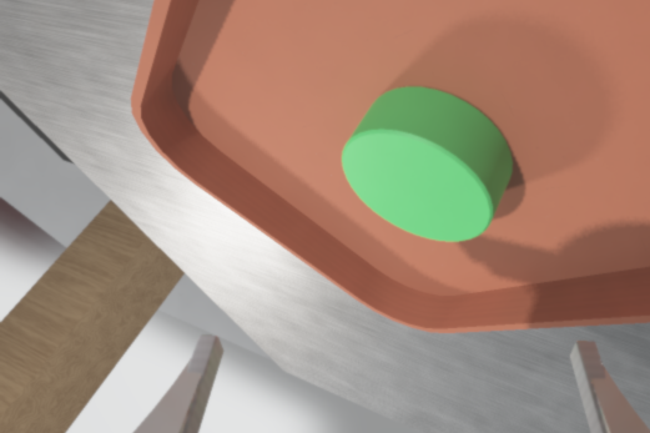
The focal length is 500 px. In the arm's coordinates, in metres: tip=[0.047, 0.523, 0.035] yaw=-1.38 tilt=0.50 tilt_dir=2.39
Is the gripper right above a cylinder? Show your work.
Cylinder: pixel (428, 164)
Going straight down, the gripper lands at: (466, 199)
Gap right in the image ≈ -0.013 m
Gap up in the image ≈ 0.010 m
Image right, in the arm's axes = (cos(yaw), sin(yaw)) = (cos(-1.38), sin(-1.38)) = (0.190, -0.982)
Image up, in the arm's axes = (-sin(yaw), cos(yaw)) = (0.982, 0.190)
Move = gap right · image right + gap up · image up = -0.013 · (0.190, -0.982) + 0.010 · (0.982, 0.190) = (0.007, 0.015) m
New position = tip + move = (0.047, 0.523) + (0.007, 0.015) = (0.054, 0.538) m
Distance to move = √(0.007² + 0.015²) = 0.017 m
Lined up (within 0.02 m)? 0.017 < 0.02, so yes
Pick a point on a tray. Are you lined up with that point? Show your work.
Tray: pixel (550, 71)
Going straight down, the gripper lands at: (466, 199)
Gap right in the image ≈ 0.010 m
Gap up in the image ≈ 0.037 m
Image right, in the arm's axes = (cos(yaw), sin(yaw)) = (cos(-1.38), sin(-1.38)) = (0.190, -0.982)
Image up, in the arm's axes = (-sin(yaw), cos(yaw)) = (0.982, 0.190)
Move = gap right · image right + gap up · image up = 0.010 · (0.190, -0.982) + 0.037 · (0.982, 0.190) = (0.038, -0.003) m
New position = tip + move = (0.047, 0.523) + (0.038, -0.003) = (0.085, 0.520) m
Distance to move = √(0.038² + (-0.003)²) = 0.038 m
Lined up (within 0.02 m)? 0.038 ≥ 0.02, so no
